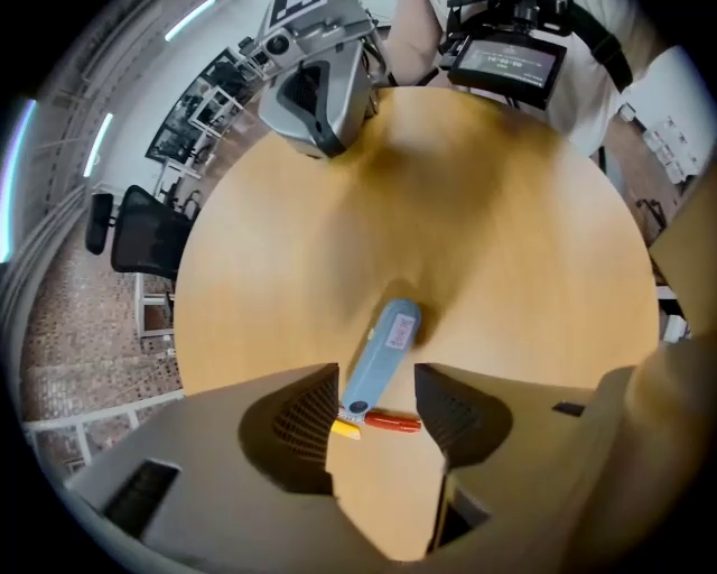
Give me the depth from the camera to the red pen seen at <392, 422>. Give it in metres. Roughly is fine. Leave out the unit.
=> 0.13
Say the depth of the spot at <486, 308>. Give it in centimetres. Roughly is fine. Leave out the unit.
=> 12
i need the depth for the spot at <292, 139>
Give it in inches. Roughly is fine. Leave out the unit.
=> 3
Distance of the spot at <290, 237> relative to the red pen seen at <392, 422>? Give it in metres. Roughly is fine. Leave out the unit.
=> 0.21
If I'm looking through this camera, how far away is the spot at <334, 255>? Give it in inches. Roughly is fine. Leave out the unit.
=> 6
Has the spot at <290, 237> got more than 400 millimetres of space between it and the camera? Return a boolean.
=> false
